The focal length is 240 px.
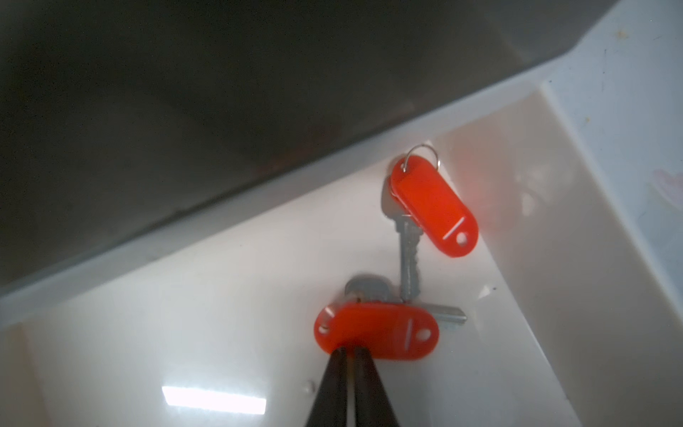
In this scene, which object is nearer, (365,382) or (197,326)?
(365,382)

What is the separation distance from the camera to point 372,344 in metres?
0.10

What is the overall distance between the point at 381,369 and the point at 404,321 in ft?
0.18

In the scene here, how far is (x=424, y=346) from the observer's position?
95mm

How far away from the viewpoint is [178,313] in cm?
11.7

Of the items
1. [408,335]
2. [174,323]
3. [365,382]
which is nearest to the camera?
[365,382]

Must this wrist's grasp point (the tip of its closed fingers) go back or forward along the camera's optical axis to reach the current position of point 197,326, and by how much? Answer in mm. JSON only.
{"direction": "forward", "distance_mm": 22}

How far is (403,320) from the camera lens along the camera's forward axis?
3.78 inches

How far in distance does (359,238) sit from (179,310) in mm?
98

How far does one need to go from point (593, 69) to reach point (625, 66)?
0.100 ft

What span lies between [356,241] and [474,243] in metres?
0.06

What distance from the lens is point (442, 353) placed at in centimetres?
13.6

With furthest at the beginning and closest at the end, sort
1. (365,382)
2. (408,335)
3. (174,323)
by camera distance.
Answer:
(174,323), (408,335), (365,382)

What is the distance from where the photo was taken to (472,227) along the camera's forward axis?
0.11 metres

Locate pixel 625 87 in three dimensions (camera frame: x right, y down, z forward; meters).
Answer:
(0.248, -0.111, 0.212)

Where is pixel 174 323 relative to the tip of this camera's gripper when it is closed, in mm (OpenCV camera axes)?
(-83, -5, 20)

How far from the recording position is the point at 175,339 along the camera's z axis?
115 millimetres

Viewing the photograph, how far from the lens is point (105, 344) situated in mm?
111

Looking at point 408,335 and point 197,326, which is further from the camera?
point 197,326

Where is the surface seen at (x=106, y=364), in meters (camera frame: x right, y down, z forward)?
(-0.110, 0.061, 0.110)

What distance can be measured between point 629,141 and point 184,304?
0.34 m

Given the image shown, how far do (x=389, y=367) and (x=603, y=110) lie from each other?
0.885ft

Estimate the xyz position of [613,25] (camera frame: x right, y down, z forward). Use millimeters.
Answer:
(252, -172, 226)

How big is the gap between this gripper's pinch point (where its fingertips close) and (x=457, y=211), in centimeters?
7.8

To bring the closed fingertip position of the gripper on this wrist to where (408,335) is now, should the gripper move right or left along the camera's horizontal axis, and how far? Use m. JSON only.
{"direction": "right", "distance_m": 0.025}

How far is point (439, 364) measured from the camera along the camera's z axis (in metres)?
0.13
